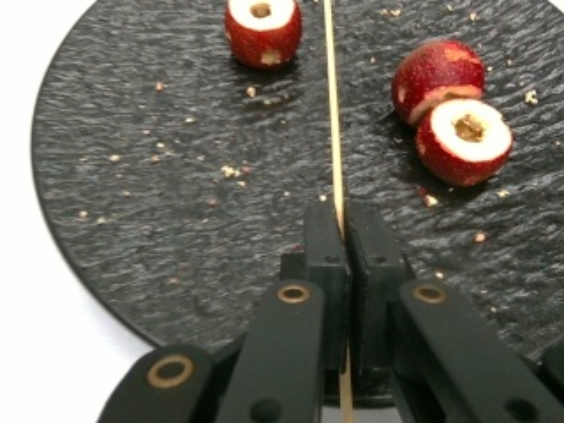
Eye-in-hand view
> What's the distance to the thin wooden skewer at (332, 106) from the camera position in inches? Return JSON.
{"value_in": 5.6}
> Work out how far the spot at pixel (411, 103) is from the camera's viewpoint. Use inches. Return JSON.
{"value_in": 5.1}
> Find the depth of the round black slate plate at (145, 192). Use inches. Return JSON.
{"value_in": 4.9}
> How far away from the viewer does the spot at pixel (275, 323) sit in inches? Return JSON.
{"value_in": 2.5}
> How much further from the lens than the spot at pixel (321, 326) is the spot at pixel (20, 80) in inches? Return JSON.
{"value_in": 4.2}
